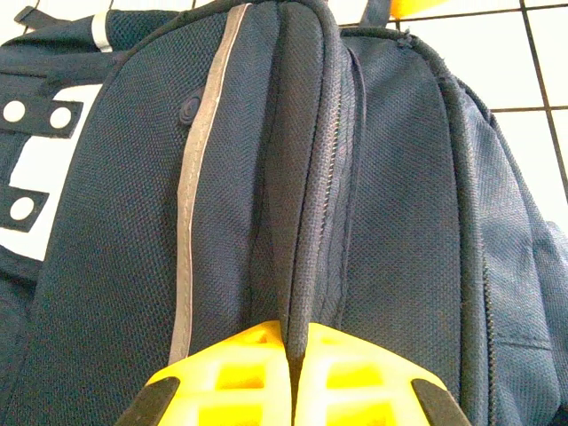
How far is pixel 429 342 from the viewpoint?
8.9cm

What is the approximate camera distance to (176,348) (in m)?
0.12

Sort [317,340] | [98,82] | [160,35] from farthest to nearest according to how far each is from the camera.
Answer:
1. [98,82]
2. [160,35]
3. [317,340]

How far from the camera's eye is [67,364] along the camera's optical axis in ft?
0.48

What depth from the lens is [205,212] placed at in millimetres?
113

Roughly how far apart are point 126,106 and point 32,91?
0.420ft

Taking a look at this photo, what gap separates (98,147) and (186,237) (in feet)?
0.24

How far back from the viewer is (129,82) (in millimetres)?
153

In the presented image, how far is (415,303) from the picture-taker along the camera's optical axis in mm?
93

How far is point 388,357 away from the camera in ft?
0.24

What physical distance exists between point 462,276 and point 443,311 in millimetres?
11

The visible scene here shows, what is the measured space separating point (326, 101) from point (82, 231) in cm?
12.0

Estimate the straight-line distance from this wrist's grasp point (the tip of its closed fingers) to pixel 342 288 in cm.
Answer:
2.1

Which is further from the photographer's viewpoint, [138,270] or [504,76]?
[504,76]

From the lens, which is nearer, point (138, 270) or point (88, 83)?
point (138, 270)

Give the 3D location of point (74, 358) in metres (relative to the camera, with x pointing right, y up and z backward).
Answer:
(-0.087, -0.060, -0.145)

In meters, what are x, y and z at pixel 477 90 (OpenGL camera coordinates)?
(0.150, 0.096, -0.268)

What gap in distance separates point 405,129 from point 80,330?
0.15 meters

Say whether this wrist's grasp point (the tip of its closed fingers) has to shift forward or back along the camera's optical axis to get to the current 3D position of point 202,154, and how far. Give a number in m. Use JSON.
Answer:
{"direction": "forward", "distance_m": 0.023}

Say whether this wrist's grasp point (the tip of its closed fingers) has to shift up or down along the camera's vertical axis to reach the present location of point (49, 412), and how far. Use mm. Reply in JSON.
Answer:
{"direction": "down", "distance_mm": 50}

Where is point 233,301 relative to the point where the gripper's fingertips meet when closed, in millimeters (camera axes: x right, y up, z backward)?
(-16, 8, -13)

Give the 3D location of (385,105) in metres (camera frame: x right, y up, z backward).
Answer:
(0.035, 0.038, -0.120)

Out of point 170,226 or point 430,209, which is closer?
point 430,209

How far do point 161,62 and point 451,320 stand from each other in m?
0.14

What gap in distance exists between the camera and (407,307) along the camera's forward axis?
0.305 feet

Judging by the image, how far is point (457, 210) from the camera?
0.10m

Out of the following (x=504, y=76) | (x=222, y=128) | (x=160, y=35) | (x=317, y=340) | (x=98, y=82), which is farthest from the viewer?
(x=504, y=76)
